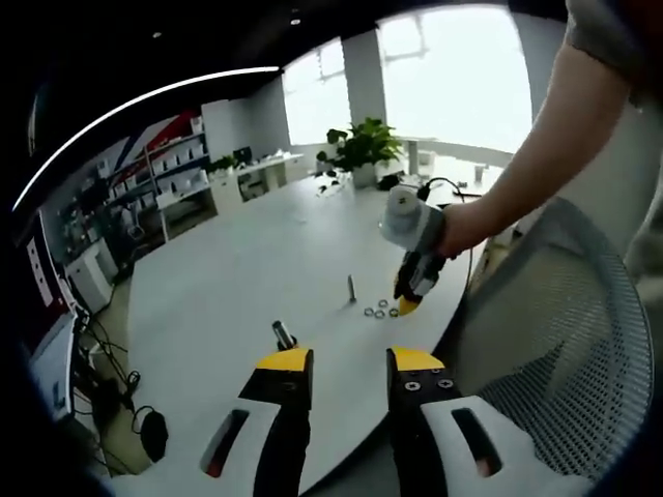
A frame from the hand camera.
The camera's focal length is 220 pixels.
### Please verify whether the lens is less than 60 inches from the surface at 339,238.
1. No
2. Yes
2

### Find the real distance, not the image one, between the surface at 459,123 and the surface at 193,231.
1. 38.2 inches
2. 104.0 inches
3. 63.1 inches
2

### Is the surface at 459,123 in front of the surface at 193,231, as seen from the camera?
1. Yes
2. No
2

### Can you estimate how far the surface at 236,114 is from the surface at 377,179?
1. 206.8 inches
2. 140.8 inches
1

### Is the surface at 191,161 less than 300 inches out from the lens?
1. No
2. Yes
2

